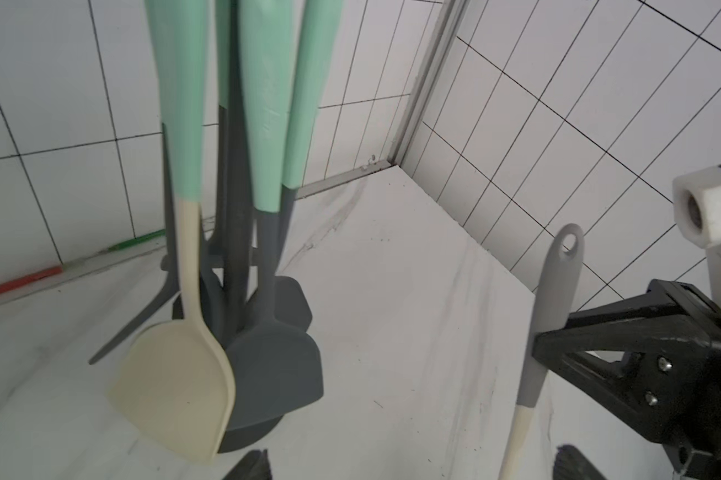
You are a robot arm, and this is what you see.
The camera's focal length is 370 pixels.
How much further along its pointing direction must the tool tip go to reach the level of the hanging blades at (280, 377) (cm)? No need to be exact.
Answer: 16 cm
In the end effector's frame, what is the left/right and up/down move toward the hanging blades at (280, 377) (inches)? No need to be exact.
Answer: 4 in to the left / 5 in down
